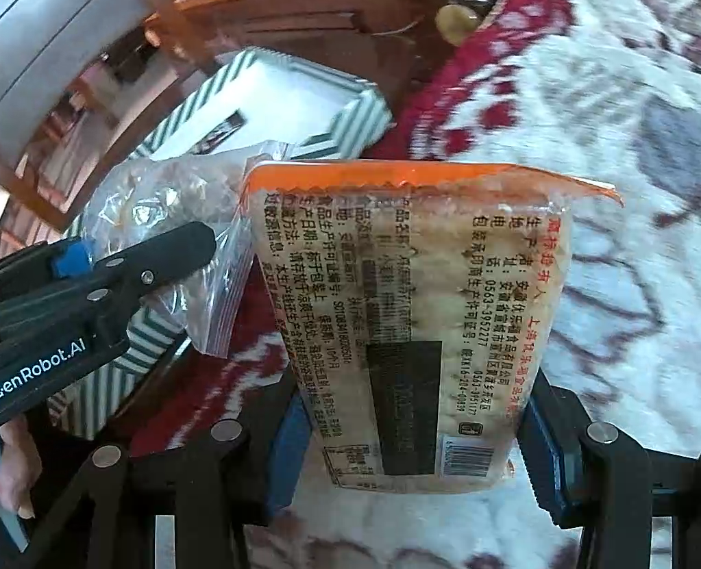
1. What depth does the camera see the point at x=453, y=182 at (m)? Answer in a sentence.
Relative to the camera, the point at x=453, y=182 sits at a depth of 0.066 metres.
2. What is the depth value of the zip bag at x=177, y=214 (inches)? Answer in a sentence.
From the viewpoint of this photo, the zip bag at x=177, y=214 is 6.9 inches away.
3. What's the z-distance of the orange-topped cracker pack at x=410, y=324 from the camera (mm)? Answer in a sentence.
The z-distance from the camera to the orange-topped cracker pack at x=410, y=324 is 79 millimetres.
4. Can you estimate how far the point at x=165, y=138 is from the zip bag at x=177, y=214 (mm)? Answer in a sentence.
The actual distance between the zip bag at x=177, y=214 and the point at x=165, y=138 is close to 268 millimetres.
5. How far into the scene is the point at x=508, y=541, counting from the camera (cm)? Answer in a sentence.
From the viewpoint of this photo, the point at x=508, y=541 is 14.7 centimetres away.
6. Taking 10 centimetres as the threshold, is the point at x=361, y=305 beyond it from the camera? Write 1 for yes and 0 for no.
0
